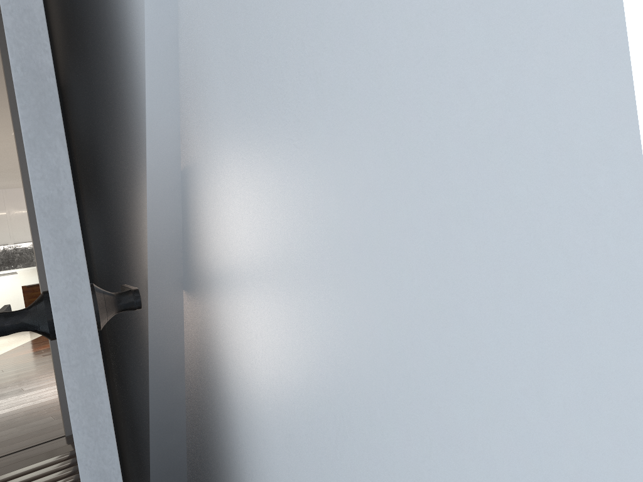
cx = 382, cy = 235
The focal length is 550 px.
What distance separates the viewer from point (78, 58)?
3.54ft

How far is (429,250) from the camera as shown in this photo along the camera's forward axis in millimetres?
283

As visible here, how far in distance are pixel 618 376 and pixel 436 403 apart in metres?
0.12

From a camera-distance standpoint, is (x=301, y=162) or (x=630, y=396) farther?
(x=301, y=162)

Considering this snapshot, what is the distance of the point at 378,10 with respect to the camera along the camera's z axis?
0.29 meters

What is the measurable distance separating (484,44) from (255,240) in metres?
0.35

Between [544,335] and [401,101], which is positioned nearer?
[544,335]

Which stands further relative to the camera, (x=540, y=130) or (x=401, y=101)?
(x=401, y=101)

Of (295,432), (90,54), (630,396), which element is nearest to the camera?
(630,396)

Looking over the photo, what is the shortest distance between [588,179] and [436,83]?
10cm

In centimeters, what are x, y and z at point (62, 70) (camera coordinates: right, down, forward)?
(-76, -39, 131)

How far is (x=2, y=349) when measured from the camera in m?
7.22

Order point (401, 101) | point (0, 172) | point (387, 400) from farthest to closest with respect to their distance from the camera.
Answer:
point (0, 172)
point (387, 400)
point (401, 101)

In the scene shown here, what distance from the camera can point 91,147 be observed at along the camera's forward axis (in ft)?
3.61

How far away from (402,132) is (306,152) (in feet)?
0.41

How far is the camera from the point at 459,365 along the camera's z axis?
27cm

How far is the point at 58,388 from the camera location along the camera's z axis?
128 inches

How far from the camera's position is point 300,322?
457 mm

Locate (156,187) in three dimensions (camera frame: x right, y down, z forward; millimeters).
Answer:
(-311, -67, 762)

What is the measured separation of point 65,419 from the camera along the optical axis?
3.26 meters

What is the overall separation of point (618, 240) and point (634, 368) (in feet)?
0.15

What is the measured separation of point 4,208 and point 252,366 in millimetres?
11786

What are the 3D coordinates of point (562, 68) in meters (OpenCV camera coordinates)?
(0.06, -0.06, 0.20)
